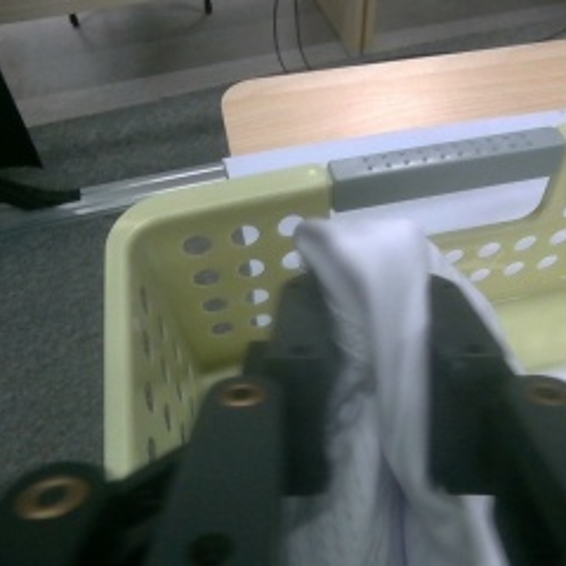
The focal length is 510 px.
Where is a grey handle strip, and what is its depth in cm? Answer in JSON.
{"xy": [387, 178], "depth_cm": 15.8}
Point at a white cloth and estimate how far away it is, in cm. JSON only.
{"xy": [383, 520], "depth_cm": 8.5}
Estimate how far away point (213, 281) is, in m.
0.172
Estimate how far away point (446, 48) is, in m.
1.514
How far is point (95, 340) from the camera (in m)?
0.956
